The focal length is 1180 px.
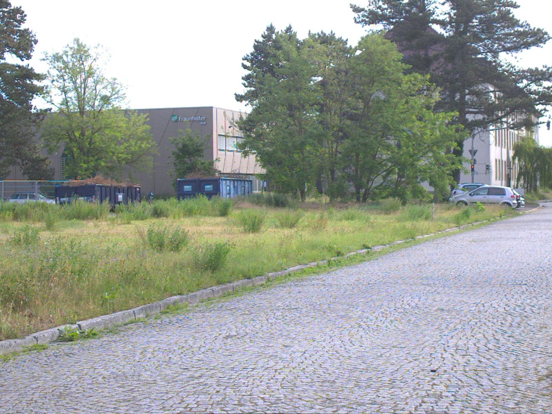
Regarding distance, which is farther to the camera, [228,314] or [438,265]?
[438,265]

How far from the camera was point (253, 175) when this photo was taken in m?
66.1

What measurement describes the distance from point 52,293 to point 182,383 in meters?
5.09

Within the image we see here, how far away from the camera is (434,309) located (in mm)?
14671

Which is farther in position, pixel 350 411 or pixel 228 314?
pixel 228 314

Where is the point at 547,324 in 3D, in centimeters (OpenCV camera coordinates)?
(308, 133, 1346)

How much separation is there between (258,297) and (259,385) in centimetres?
791

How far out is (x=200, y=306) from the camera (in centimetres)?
1638

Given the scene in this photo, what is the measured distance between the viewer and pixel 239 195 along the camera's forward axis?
211 ft

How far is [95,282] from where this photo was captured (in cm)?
1564

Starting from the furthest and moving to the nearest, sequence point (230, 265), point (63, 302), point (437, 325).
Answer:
point (230, 265) → point (63, 302) → point (437, 325)

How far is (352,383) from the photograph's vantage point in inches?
371

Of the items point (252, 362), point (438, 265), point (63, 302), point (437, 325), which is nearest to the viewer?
point (252, 362)

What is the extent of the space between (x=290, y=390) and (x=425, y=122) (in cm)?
5900

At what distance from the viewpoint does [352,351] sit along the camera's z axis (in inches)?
444

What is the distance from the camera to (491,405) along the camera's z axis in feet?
28.1

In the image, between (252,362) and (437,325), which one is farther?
(437,325)

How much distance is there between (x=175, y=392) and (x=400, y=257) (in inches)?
697

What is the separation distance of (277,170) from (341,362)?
197 ft

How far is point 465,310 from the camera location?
14626 mm

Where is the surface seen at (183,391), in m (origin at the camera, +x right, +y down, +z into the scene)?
(-0.70, 1.39, 8.98)

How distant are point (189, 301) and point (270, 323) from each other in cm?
288

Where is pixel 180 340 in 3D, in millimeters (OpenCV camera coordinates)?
(-1007, 1395, 12423)
